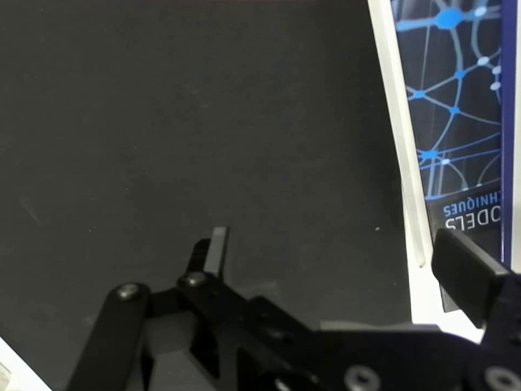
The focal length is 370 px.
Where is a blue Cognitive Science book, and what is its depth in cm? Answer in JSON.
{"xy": [448, 29], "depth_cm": 16.6}
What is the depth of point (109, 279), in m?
0.308
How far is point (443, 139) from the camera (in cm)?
19.3
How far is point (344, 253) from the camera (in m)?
0.293
